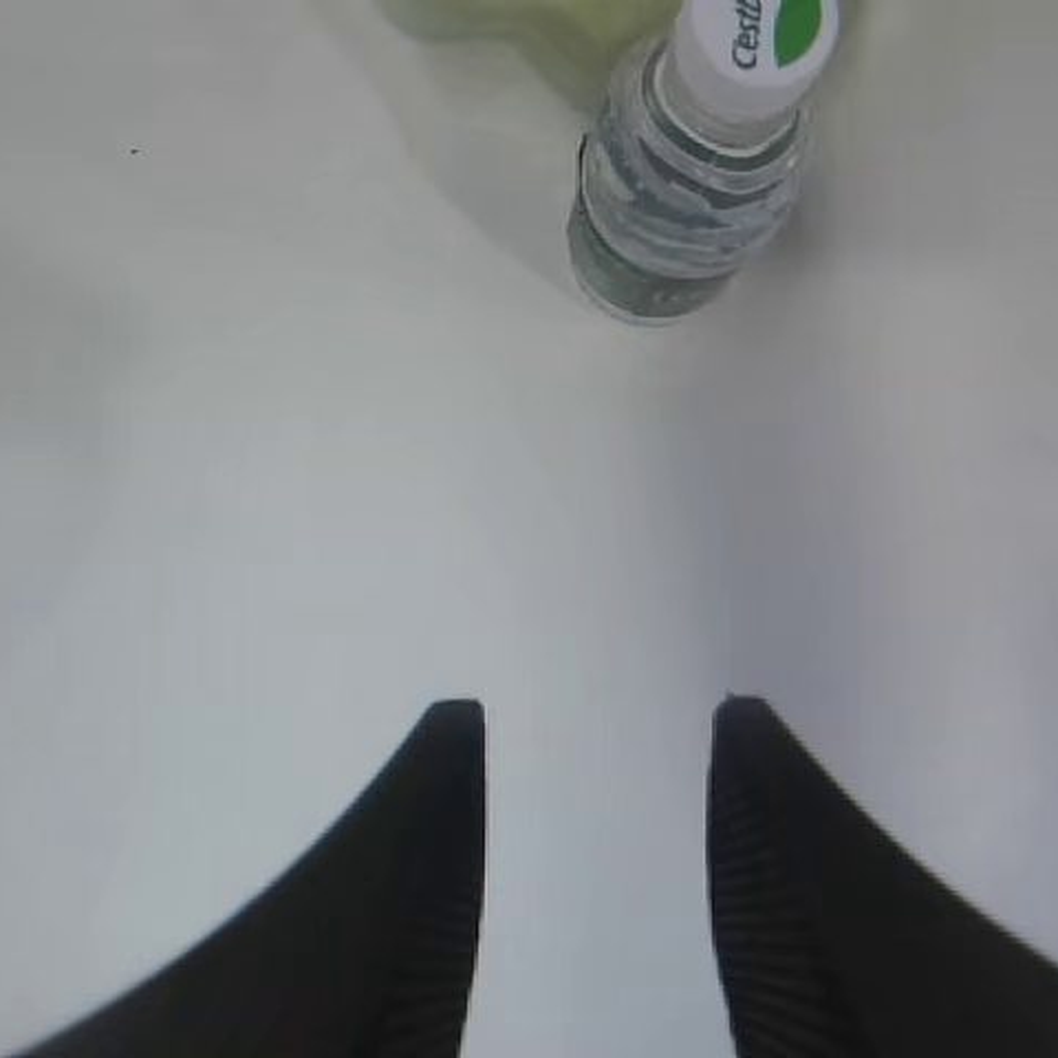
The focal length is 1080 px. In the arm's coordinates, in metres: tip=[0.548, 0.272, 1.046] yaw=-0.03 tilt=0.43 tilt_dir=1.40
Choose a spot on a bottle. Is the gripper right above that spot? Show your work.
Bottle: at (699, 177)
Spot straight below the gripper: (536, 631)
Gap right in the picture ≈ 0.034 m
Gap up in the picture ≈ 0.120 m
Picture right, in the arm's axes = (cos(yaw), sin(yaw)) = (cos(-0.03), sin(-0.03)) = (1.000, -0.030)
Picture up, in the arm's axes = (-sin(yaw), cos(yaw)) = (0.030, 1.000)
Move = gap right * picture right + gap up * picture up = 0.034 * (1.000, -0.030) + 0.120 * (0.030, 1.000) = (0.038, 0.119) m
New position = tip + move = (0.548, 0.272) + (0.038, 0.119) = (0.586, 0.391) m
Length of the move = sqrt(0.038^2 + 0.119^2) = 0.125 m
Lined up (within 0.02 m)? 0.125 >= 0.02, so no
